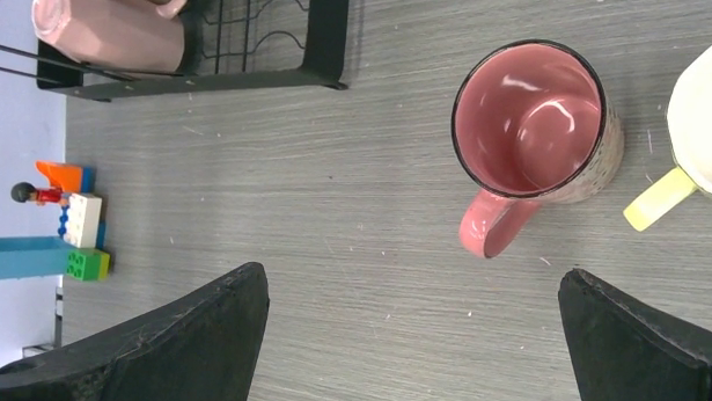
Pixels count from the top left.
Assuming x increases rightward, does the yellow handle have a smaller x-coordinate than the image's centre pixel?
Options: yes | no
no
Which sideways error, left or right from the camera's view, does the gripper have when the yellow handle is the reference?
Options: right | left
left
